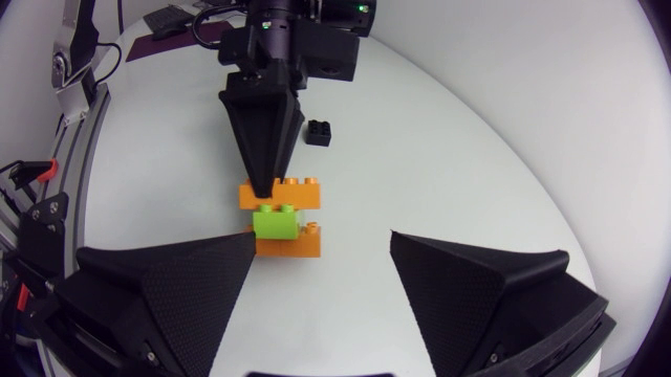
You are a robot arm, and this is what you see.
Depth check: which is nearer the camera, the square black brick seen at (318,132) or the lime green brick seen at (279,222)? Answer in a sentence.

Between the square black brick seen at (318,132) and the lime green brick seen at (279,222), the lens is nearest to the lime green brick.

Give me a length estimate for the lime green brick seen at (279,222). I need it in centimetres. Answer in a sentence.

Judging from the image, the lime green brick seen at (279,222) is about 3.4 cm long.

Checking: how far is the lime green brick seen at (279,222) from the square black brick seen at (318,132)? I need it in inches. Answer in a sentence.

Taking depth into account, the lime green brick seen at (279,222) and the square black brick seen at (318,132) are 7.1 in apart.

